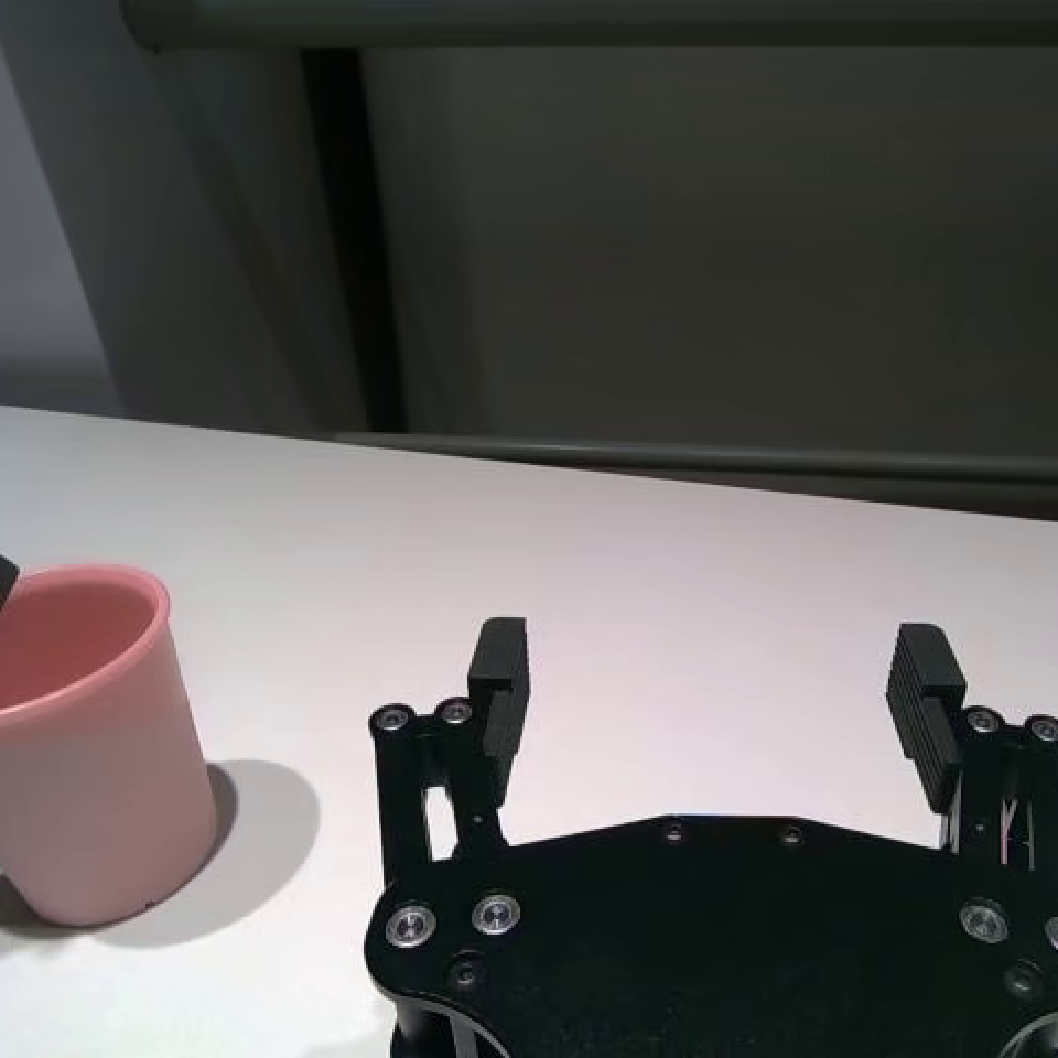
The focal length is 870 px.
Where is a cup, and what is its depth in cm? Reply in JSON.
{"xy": [71, 754], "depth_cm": 21.0}
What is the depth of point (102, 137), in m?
0.594
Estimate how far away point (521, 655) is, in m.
0.161
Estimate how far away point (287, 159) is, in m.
0.840
